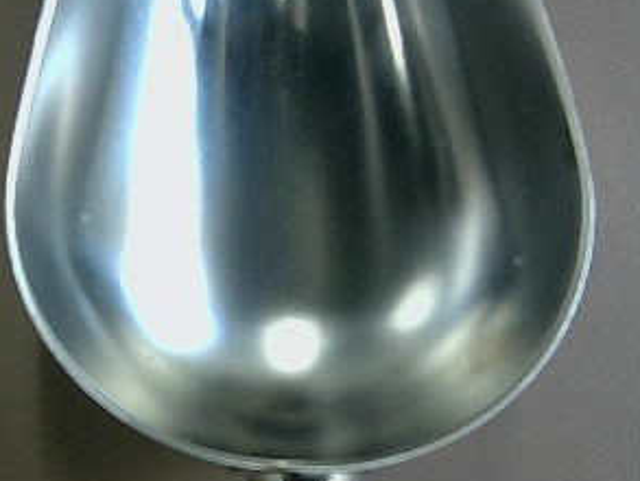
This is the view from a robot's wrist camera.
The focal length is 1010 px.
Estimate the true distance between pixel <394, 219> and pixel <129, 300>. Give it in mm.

Close to 51 millimetres.

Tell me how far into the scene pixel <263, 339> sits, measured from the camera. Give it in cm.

Close to 18.3 centimetres.

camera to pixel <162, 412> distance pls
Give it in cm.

Close to 16.2 centimetres.

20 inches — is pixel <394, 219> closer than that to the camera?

yes

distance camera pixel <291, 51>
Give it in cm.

Approximately 20.1 centimetres.

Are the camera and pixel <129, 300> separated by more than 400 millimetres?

no

